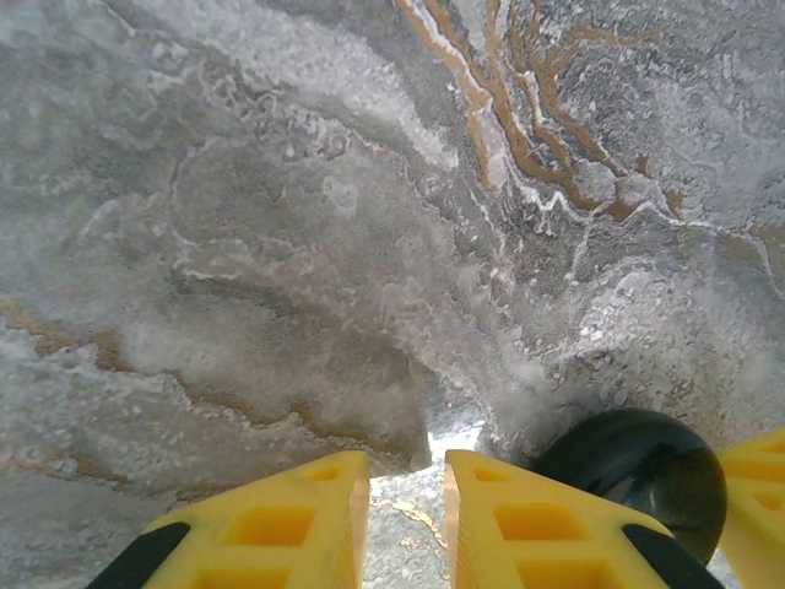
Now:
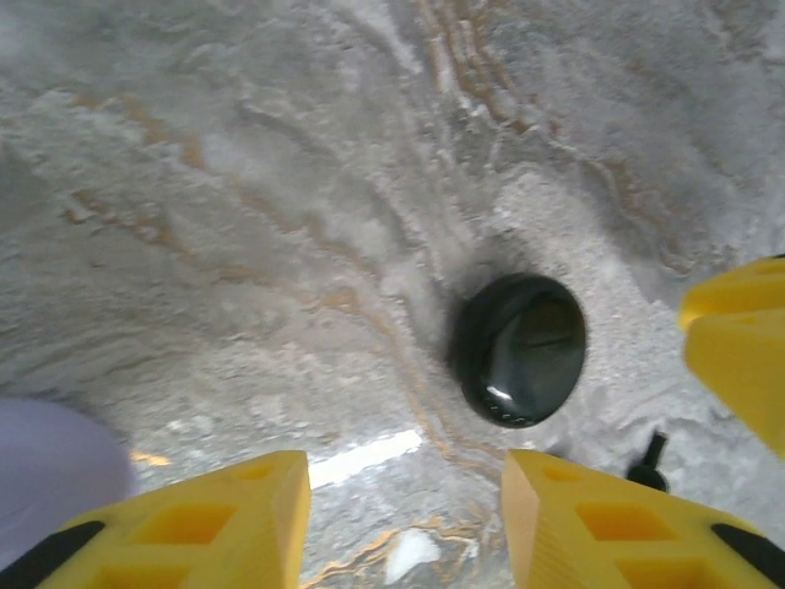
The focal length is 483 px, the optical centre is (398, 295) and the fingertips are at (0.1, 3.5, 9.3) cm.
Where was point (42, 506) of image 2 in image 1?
out of view
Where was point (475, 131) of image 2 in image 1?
[548, 232]
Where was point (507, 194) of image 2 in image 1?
[599, 308]
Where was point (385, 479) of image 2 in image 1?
out of view
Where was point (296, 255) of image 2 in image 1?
[282, 453]
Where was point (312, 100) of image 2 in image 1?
[287, 242]
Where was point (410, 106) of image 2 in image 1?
[443, 218]
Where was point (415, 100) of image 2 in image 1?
[451, 207]
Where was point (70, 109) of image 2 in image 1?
out of view
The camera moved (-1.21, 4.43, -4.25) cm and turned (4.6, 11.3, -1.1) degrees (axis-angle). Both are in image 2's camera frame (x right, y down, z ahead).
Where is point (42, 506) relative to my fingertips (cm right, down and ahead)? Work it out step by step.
Match in image 1: out of view, so can't triangulate
Depth by eye ≈ 8.5 cm
Right of the camera = (x - centre x) × depth / focal length = (42 - 398) × 8.5 / 483 = -6.3 cm
Down from the camera = (y - centre y) × depth / focal length = (506 - 295) × 8.5 / 483 = 3.7 cm
From the fingertips = (right, down, depth) - fingertips = (-6.3, 3.7, 8.5) - (0.1, 3.5, 9.3) = (-6.4, 0.2, -0.8) cm
Between the fingers? no
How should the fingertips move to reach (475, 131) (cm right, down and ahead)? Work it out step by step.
Match in image 1: (548, 232)
Lens distortion: small
Without the rotation = (548, 232) rotated by (-4.6, -11.3, 1.1) degrees = (448, 275)
Shift in y = 275 - 131 = 144 px
Pixels from centre = 275 - 295 = -20 px
Depth = (focal length × move down - pixels from centre × move ahead) / shift = (483 × 4.43 - (-20) × (-4.25)) / 144 = (2139.69 - 85) / 144 = 2054.69 / 144 = 14.3 cm
Right of the camera = (x - centre x) × depth / focal length = (475 - 398) × 14.3 / 483 = 2.3 cm
Down from the camera = (y - centre y) × depth / focal length = (131 - 295) × 14.3 / 483 = -4.9 cm
From the fingertips = (right, down, depth) - fingertips = (2.3, -4.9, 14.3) - (0.1, 3.5, 9.3) = (2.2, -8.4, 5.0) cm
Between the fingers? no
